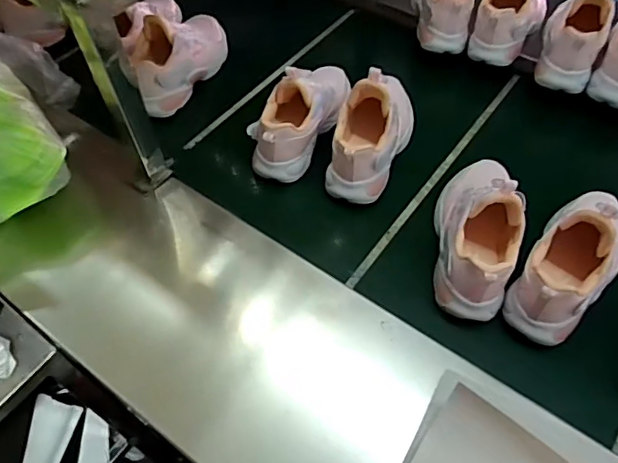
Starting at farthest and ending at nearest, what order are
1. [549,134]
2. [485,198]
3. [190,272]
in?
1. [549,134]
2. [190,272]
3. [485,198]

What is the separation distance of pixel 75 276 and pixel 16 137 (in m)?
0.167

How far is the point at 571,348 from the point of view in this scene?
565 millimetres

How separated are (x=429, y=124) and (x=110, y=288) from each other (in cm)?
61.8

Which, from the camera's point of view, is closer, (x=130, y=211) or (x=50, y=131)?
(x=50, y=131)

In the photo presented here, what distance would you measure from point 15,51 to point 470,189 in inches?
25.50

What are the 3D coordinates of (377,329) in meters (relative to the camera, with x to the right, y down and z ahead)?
(0.073, 0.105, 0.562)

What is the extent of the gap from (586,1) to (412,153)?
360 millimetres

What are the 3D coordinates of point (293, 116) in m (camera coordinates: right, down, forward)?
(-0.020, -0.150, 0.689)

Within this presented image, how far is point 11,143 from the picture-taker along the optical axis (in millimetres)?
577

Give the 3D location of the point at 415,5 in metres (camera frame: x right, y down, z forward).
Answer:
(0.176, -0.372, 0.867)

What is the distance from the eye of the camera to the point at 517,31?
75.8 centimetres

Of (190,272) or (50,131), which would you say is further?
(190,272)

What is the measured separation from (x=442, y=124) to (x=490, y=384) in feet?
1.753

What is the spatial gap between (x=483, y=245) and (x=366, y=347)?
0.609ft

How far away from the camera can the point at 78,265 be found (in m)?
0.612

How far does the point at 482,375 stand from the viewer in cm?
52.4

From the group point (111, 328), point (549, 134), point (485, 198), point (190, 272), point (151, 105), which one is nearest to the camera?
point (485, 198)

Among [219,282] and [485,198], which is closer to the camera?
[485,198]

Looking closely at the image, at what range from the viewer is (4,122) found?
1.944ft

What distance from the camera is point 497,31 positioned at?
0.749 m

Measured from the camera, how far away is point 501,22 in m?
0.740

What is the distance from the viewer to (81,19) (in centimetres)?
49.6
